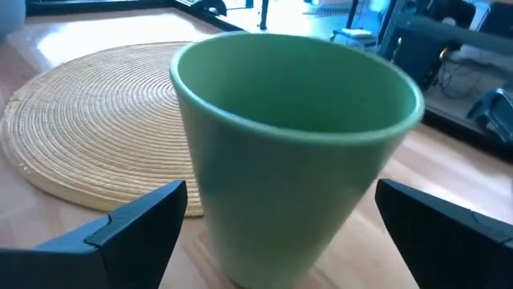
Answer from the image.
Prompt: my fingertips and the green cup at (292, 144): how far apart?
Response: That's about 2.0 inches.

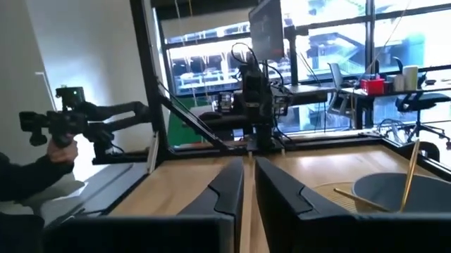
Prompt: my fingertips and the thin wooden utensil at (408, 175): how far apart?
Response: That's about 15.5 inches.

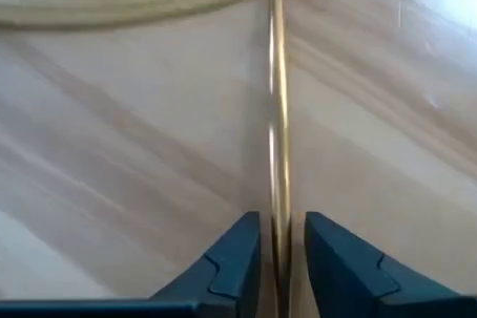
Prompt: my fingertips and the gold utensil at (276, 134): how far apart?
Response: That's about 1.4 inches.

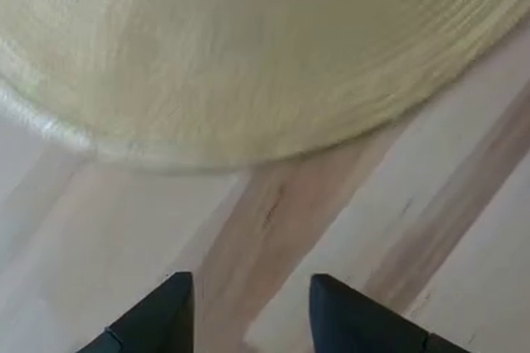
Prompt: my fingertips and the round woven yellow placemat at (242, 56): how far apart?
Response: That's about 5.6 inches.

